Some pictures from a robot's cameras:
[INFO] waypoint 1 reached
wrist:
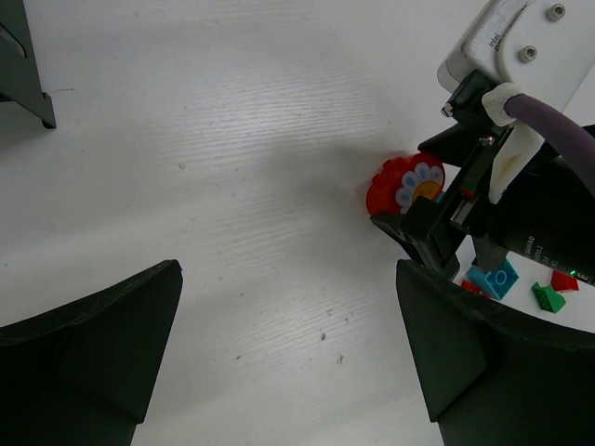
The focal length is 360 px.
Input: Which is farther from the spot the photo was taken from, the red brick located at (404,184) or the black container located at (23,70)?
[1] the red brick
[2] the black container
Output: 1
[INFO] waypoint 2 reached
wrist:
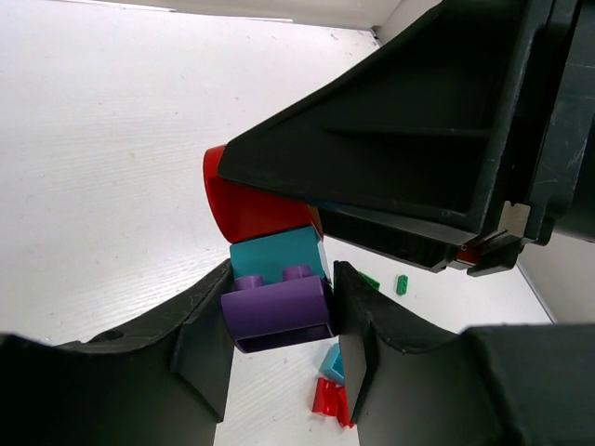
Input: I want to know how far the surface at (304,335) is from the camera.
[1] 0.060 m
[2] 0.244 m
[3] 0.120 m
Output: 3
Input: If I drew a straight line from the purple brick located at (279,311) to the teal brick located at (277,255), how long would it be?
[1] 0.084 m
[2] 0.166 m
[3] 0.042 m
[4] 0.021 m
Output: 4
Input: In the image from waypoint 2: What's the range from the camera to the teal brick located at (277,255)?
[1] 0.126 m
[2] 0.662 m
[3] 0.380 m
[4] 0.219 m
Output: 1
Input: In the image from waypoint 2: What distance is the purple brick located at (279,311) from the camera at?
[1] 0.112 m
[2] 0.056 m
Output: 1
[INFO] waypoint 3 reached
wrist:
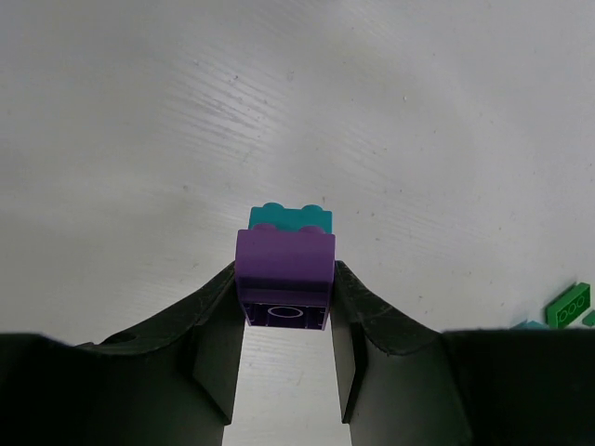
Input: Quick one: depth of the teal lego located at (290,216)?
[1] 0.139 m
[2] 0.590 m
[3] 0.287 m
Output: 1
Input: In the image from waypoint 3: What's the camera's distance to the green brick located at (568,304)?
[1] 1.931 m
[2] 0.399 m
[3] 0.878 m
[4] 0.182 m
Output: 2
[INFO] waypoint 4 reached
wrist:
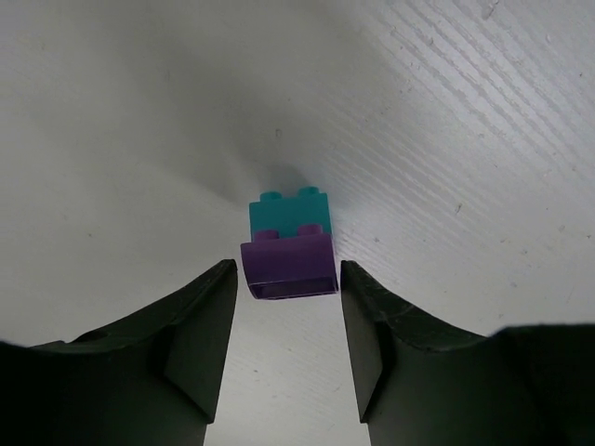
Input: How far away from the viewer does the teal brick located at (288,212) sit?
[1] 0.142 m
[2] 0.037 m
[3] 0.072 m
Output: 1
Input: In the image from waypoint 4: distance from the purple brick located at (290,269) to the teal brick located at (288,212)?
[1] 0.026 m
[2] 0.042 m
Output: 1
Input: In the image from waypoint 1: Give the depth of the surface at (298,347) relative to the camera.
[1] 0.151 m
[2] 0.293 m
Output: 2
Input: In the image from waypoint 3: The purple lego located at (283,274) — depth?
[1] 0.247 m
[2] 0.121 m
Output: 2
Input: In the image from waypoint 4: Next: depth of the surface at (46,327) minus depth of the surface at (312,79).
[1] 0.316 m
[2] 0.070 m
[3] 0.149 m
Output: 2
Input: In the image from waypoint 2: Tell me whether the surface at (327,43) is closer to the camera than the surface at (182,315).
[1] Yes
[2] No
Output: 2
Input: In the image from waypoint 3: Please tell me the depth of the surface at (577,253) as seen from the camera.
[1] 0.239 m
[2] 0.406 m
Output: 2
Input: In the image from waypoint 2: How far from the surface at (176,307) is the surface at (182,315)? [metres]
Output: 0.007 m
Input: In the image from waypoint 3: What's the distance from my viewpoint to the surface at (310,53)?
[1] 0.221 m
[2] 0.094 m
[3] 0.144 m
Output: 1
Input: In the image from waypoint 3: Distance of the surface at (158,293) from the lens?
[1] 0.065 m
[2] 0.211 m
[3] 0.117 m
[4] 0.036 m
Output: 2
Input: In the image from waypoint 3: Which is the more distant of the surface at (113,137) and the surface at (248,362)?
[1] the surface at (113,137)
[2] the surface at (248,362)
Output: 2
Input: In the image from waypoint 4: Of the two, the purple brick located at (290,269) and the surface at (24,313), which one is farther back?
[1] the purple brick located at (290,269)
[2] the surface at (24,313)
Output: 2
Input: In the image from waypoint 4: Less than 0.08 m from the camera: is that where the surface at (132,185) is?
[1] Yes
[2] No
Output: 2
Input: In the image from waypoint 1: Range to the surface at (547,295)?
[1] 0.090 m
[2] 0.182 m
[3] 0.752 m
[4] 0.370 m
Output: 4
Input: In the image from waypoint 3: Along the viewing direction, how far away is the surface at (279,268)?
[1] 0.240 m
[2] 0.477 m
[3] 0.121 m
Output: 3
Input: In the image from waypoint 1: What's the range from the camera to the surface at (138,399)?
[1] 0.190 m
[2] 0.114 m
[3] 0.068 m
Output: 2
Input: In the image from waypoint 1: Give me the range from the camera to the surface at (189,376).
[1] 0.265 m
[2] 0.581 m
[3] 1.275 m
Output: 1
